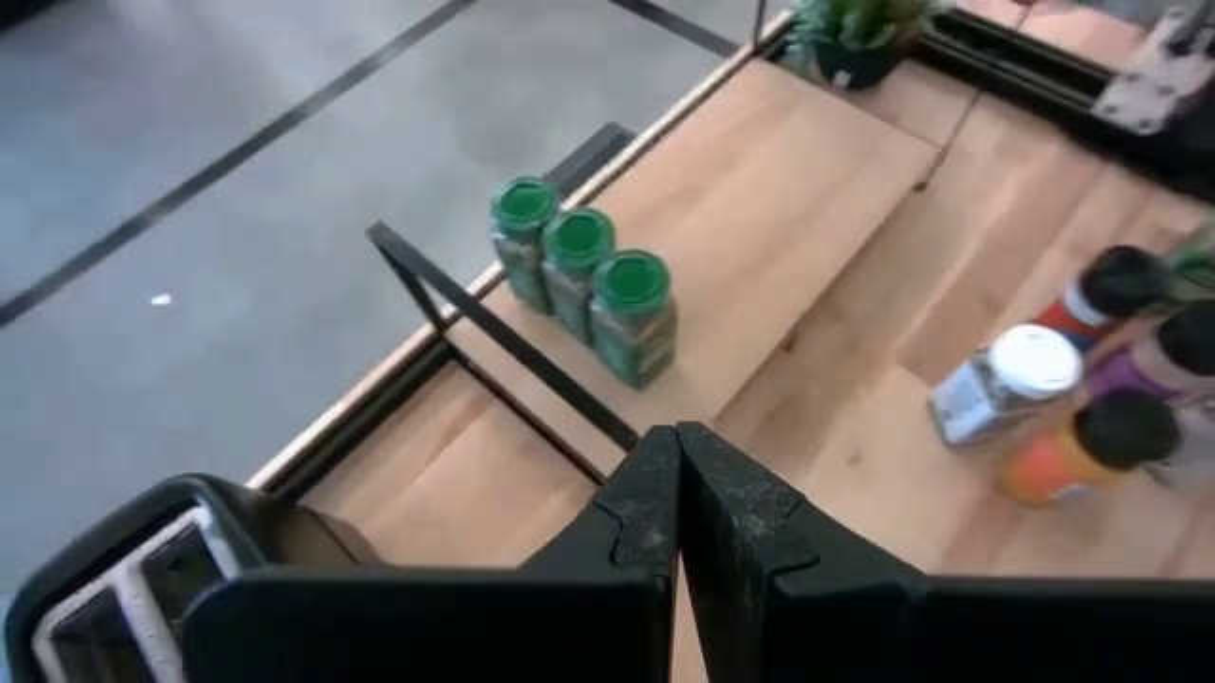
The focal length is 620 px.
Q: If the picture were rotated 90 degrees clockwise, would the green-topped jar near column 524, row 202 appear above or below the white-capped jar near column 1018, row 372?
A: Above.
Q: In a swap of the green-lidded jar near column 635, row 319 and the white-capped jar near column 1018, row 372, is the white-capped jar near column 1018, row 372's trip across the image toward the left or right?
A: Left.
